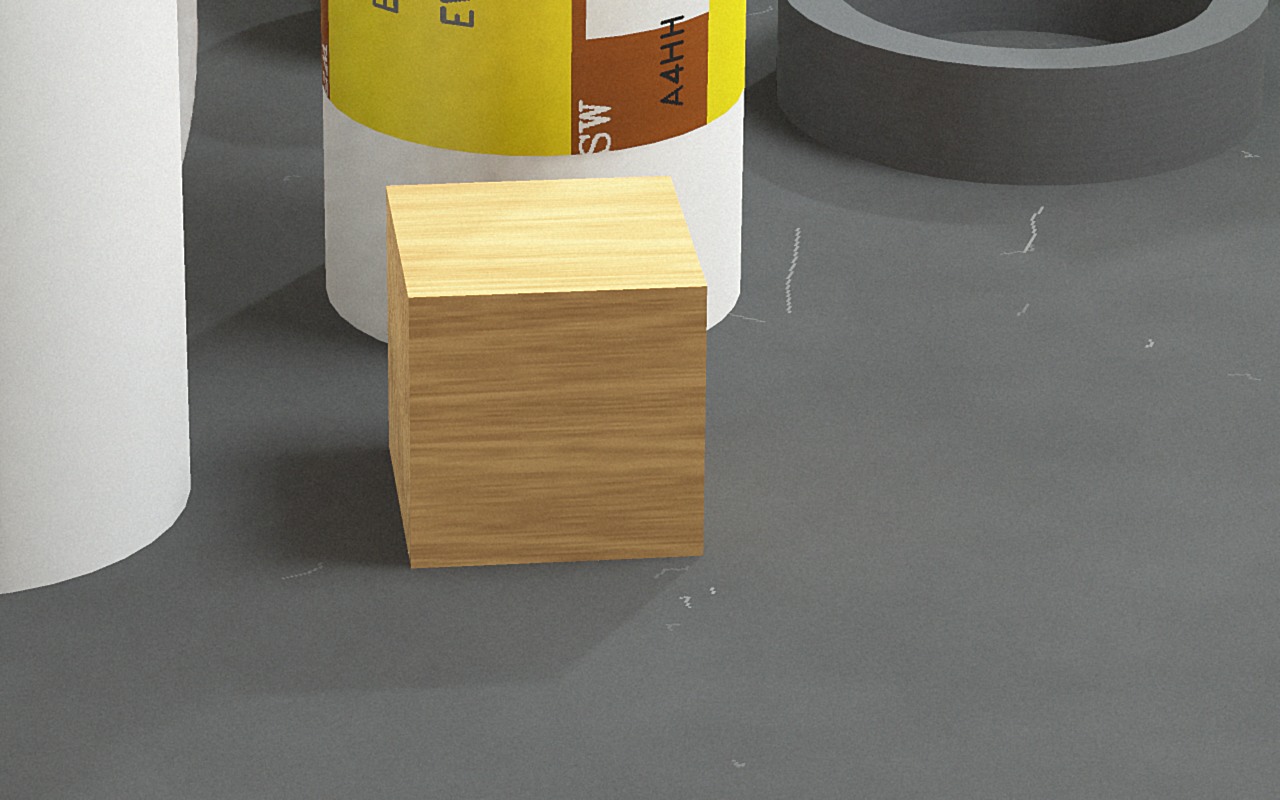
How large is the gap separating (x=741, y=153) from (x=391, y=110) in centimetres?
6.9

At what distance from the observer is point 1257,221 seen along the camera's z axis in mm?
988

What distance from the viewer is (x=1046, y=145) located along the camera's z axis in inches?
39.39

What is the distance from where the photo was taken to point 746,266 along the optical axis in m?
0.966

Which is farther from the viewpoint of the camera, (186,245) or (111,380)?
(186,245)

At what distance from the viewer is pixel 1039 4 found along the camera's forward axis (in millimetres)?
1080

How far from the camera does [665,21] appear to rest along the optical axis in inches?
35.62

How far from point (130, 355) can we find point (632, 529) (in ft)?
0.283

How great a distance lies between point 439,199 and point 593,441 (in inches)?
2.10

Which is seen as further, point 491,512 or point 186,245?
point 186,245

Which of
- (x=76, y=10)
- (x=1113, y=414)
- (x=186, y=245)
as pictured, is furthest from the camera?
(x=186, y=245)

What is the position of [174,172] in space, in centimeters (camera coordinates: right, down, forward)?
(-7.5, -3.7, 84.4)

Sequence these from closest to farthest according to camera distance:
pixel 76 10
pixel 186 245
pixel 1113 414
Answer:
pixel 76 10 → pixel 1113 414 → pixel 186 245

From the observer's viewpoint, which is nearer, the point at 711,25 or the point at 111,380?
the point at 111,380

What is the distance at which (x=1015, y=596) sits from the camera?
0.841 meters

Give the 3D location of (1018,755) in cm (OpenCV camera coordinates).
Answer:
(5.7, 5.4, 79.1)

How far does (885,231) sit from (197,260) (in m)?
0.129

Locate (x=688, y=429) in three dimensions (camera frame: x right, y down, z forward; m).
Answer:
(0.008, 0.005, 0.844)

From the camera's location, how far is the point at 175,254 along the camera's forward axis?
849mm

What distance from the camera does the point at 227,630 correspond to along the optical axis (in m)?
0.827

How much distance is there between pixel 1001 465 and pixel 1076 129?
0.430ft

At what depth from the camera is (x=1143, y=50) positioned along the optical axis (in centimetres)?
100.4

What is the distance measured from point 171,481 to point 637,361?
82 mm
